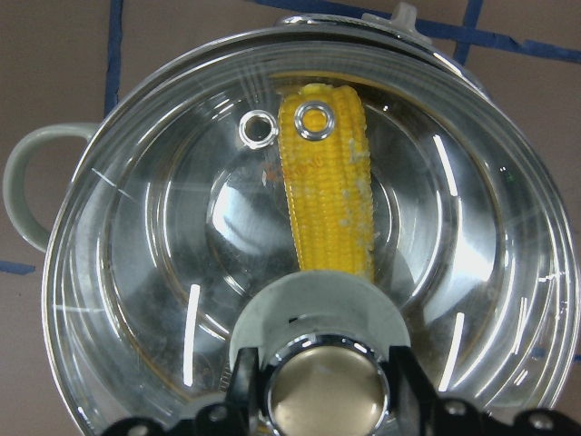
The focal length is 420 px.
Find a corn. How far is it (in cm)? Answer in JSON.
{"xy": [325, 172], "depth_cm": 22.8}
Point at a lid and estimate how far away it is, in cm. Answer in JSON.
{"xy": [174, 209], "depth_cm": 25.1}
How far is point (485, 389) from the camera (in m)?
0.218
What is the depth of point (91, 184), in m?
0.185
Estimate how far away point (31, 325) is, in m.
0.368
